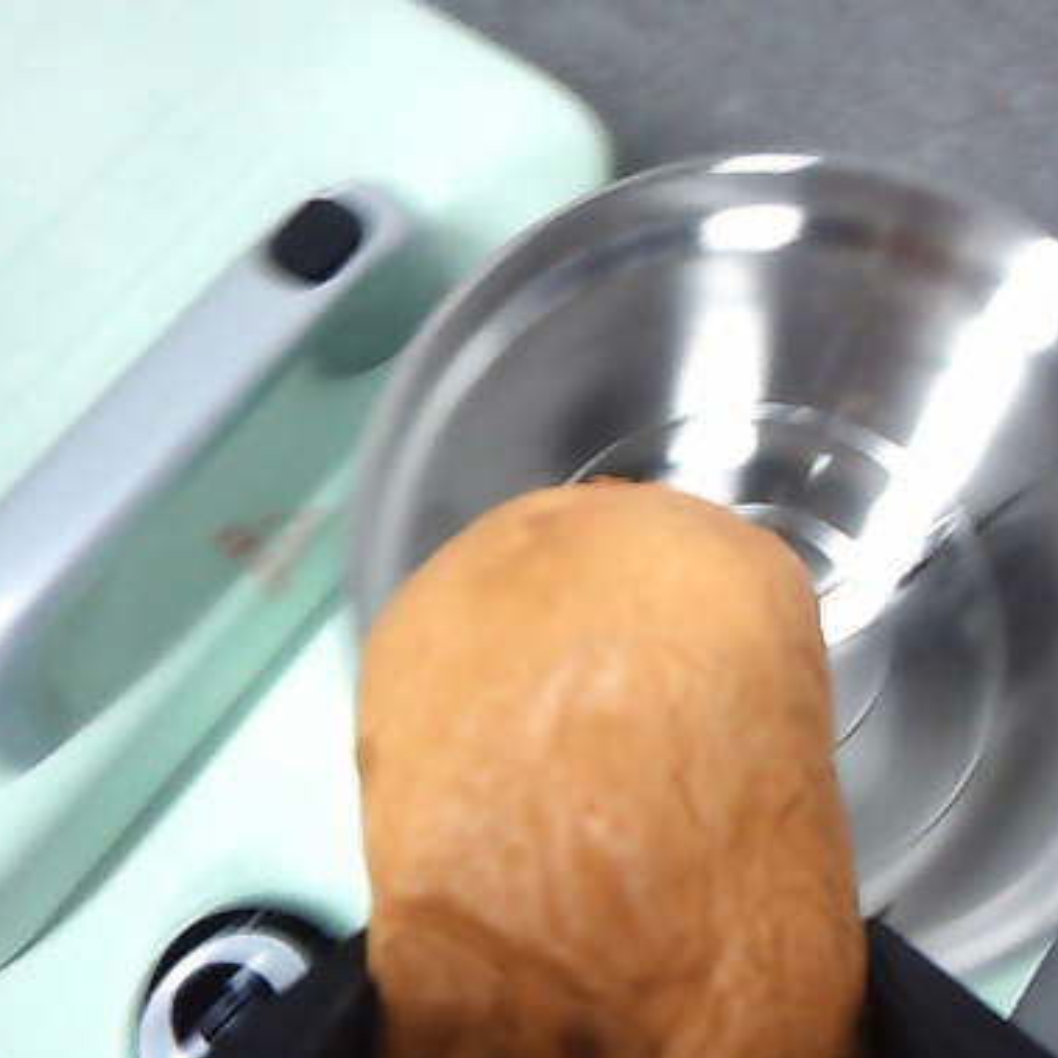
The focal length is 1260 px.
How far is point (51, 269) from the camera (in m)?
0.29
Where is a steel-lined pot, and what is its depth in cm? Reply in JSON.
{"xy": [1017, 556], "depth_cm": 26.0}
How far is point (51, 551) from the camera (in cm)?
23.0
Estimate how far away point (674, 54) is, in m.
0.43
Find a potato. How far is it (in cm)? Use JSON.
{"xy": [612, 891], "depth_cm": 9.9}
